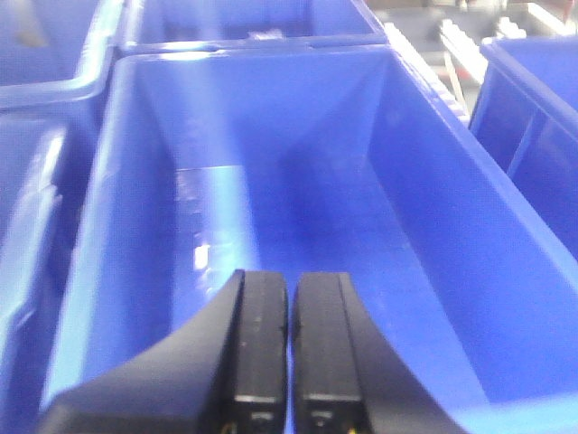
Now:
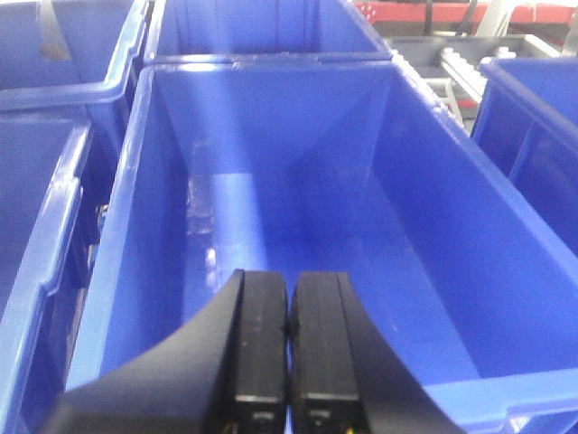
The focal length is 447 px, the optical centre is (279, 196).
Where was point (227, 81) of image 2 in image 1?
[213, 70]
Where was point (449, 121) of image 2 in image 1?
[447, 113]
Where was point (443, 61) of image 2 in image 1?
[441, 34]
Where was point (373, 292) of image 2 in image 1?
[369, 291]
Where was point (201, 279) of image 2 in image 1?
[192, 281]
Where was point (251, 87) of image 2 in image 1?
[239, 75]
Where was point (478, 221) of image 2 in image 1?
[478, 221]
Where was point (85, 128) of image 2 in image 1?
[60, 129]
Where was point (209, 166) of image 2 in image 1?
[198, 160]
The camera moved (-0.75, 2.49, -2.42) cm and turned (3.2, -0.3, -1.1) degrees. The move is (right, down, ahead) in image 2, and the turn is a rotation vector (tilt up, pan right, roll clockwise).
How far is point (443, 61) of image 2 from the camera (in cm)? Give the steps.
Match in image 1: (441, 34)
Lens distortion: small
With the camera's turn undone = (441, 34) rotated by (-3.2, 0.3, 1.1) degrees = (443, 65)
Parallax in y = 65 − 61 = 4 px, too small to triangulate
Depth by eye ≈ 108.5 cm
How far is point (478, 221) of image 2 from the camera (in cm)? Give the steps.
Match in image 1: (478, 221)
Lens distortion: small
With the camera's turn undone = (478, 221) rotated by (-3.2, 0.3, 1.1) degrees = (481, 250)
Parallax in y = 250 − 221 = 29 px
Pixels from centre = 250 − 196 = 54 px
Depth = (focal length × move down − pixels from centre × move ahead) / parallax = (447 × 2.49 − 54 × (-2.42)) / 29 = (1113.03 − (-130.68)) / 29 = 1243.71 / 29 = 42.9 cm
